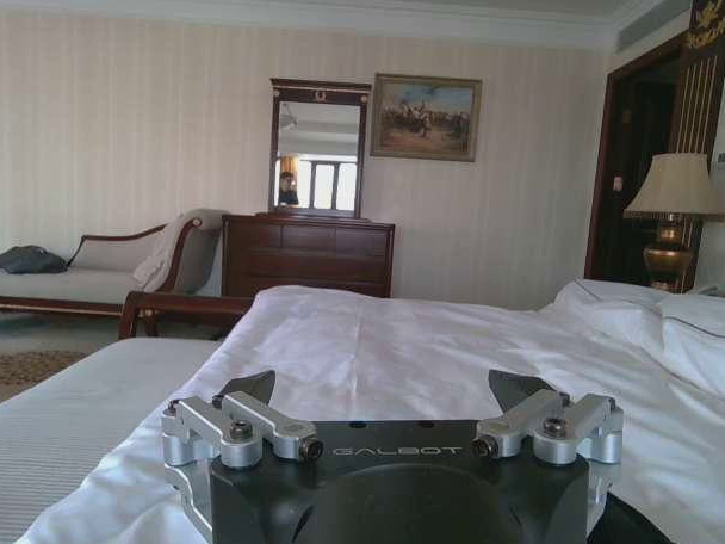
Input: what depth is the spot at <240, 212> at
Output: about 3.53 m
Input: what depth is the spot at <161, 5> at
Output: about 3.36 m
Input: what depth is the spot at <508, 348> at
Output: about 1.08 m
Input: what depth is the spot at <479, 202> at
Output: about 3.58 m
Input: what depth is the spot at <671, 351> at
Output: about 1.08 m
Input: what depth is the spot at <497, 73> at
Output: about 3.48 m
